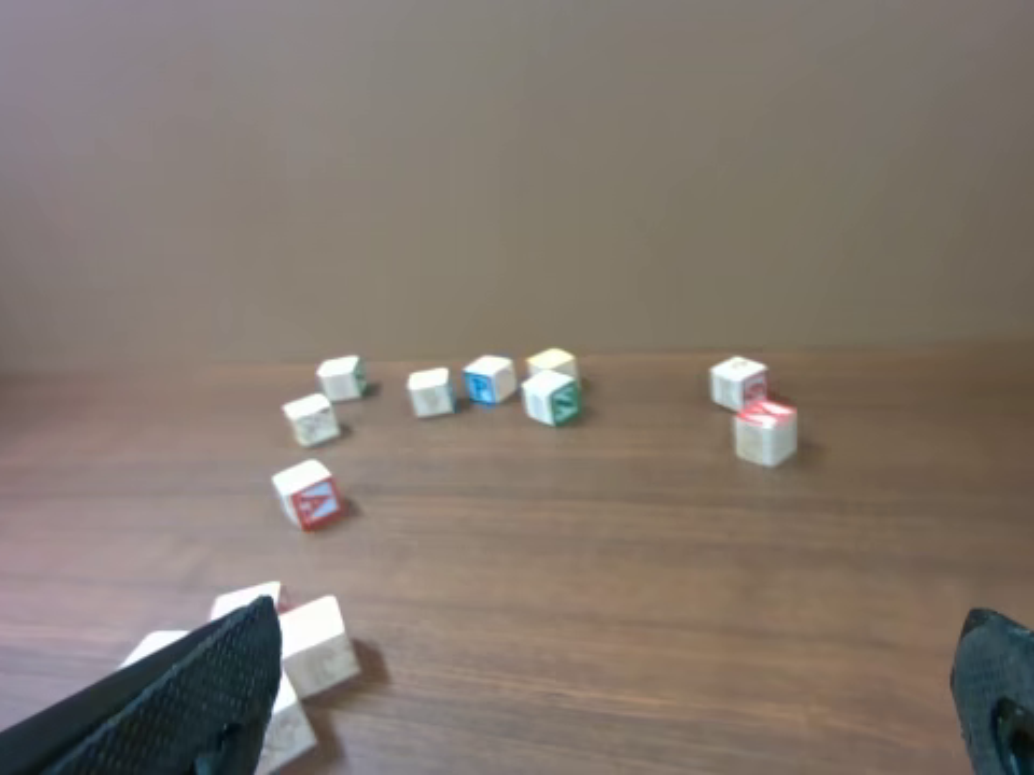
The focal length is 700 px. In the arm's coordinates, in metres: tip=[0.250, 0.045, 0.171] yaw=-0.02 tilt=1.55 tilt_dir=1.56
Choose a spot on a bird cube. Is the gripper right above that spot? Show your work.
Bird cube: at (765, 420)
Spot straight below the gripper: below the picture
Error right in the picture ~ 0.074 m
Error up in the picture ~ 0.322 m
Picture right, in the arm's axes = (cos(yaw), sin(yaw)) = (cos(-0.02), sin(-0.02)) = (1.000, -0.020)
Picture up, in the arm's axes = (-sin(yaw), cos(yaw)) = (0.020, 1.000)
Move = error right * picture right + error up * picture up = 0.074 * (1.000, -0.020) + 0.322 * (0.020, 1.000) = (0.080, 0.321) m
New position = tip + move = (0.250, 0.045) + (0.080, 0.321) = (0.330, 0.366) m
Length of the move = sqrt(0.080**2 + 0.321**2) = 0.331 m
Lined up (within 0.02 m)? 0.331 >= 0.02, so no
